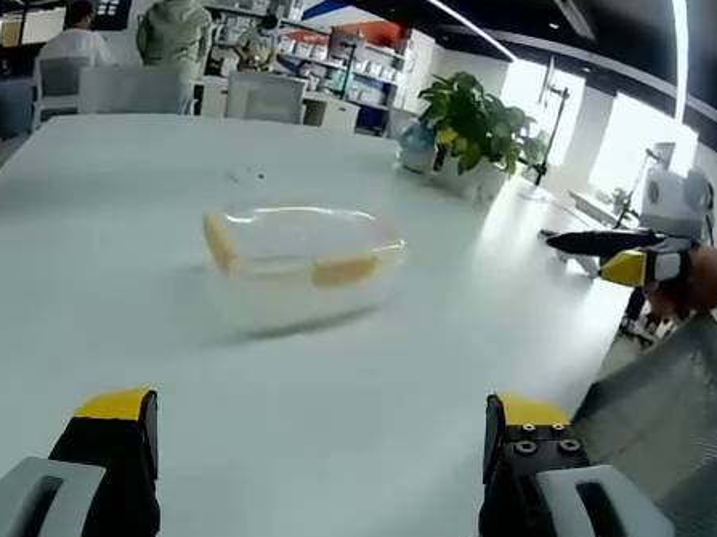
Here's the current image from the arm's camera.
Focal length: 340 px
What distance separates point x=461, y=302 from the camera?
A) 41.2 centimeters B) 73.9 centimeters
A) 41.2 centimeters
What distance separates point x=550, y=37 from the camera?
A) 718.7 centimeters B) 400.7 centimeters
B) 400.7 centimeters
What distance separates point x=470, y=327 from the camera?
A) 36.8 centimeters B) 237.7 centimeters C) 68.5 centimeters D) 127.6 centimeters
A) 36.8 centimeters
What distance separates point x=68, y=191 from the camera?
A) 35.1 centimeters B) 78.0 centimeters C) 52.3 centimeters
A) 35.1 centimeters
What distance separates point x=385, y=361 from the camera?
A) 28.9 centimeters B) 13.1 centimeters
A) 28.9 centimeters
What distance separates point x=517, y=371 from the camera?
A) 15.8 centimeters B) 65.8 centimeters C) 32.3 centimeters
C) 32.3 centimeters
